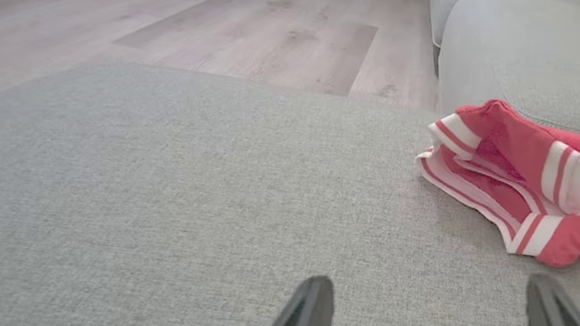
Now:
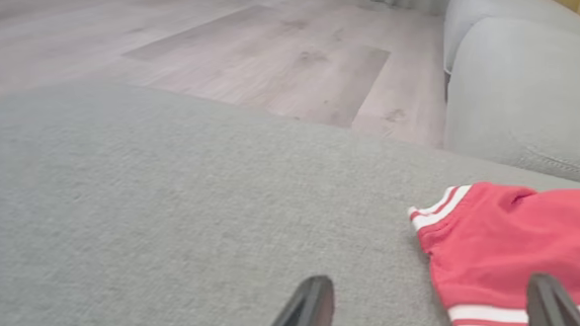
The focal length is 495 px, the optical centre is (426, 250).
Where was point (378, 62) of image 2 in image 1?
[366, 38]
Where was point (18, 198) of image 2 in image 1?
[83, 164]
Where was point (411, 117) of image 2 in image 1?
[403, 92]
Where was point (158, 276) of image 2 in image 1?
[219, 221]
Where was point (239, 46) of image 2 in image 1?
[227, 28]
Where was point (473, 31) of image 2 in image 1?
[461, 3]
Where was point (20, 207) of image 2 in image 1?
[86, 170]
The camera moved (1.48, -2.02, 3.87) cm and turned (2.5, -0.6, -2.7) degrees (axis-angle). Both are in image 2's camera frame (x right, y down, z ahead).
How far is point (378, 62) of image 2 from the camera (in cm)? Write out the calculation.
In image 1: (366, 38)
Lens distortion: small
Corrected for the turn = (366, 38) rotated by (-2.5, 0.6, 2.7) degrees = (382, 61)
Parallax in x = 382 − 378 = 4 px, too small to triangulate
Estimated depth ≈ 207.2 cm
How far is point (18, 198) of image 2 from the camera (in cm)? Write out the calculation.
In image 1: (83, 164)
Lens distortion: too large to triangulate
Estimated depth ≈ 24.0 cm
